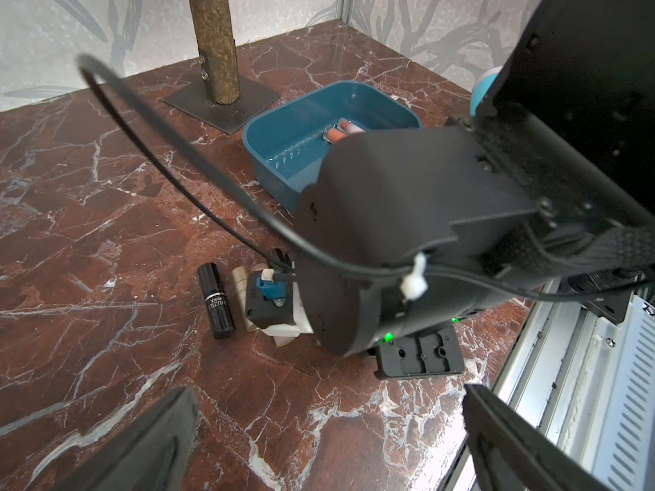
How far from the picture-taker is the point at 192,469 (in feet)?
0.718

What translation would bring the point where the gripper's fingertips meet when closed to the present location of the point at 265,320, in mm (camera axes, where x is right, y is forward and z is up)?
(-40, 83, 4)

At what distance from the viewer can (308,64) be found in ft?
1.971

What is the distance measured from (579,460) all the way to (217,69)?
0.622 meters

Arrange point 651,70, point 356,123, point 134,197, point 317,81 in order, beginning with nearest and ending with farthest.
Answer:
point 651,70 < point 134,197 < point 356,123 < point 317,81

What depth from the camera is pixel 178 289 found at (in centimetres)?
29.6

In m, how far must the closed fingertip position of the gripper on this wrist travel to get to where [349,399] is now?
0.185

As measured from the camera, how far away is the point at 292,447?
0.234m

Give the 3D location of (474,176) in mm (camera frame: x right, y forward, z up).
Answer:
(44, 82, 19)

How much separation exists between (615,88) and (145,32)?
0.681 metres

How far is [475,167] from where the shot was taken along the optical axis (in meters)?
0.084

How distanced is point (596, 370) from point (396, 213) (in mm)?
384

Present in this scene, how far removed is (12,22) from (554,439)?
82.4 centimetres

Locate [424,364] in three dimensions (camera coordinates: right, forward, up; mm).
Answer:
(65, 184, -74)

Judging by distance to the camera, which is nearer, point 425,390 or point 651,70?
point 651,70

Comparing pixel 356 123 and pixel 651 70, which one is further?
pixel 356 123

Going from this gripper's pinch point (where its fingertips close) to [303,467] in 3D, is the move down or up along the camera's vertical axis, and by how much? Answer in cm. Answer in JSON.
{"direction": "down", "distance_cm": 12.1}

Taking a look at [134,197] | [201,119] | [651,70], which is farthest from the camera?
[201,119]

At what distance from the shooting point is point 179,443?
0.286 ft

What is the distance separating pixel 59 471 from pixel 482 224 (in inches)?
12.80

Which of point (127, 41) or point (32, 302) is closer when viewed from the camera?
point (32, 302)

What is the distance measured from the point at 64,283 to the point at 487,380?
0.446m

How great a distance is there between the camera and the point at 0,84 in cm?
41.4

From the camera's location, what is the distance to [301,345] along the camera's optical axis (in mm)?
280

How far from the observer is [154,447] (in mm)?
76

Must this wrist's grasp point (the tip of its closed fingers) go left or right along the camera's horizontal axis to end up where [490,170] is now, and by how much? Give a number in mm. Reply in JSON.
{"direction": "right", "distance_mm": 51}

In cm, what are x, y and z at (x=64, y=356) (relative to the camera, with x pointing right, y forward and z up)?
(-23.9, 24.9, -9.4)
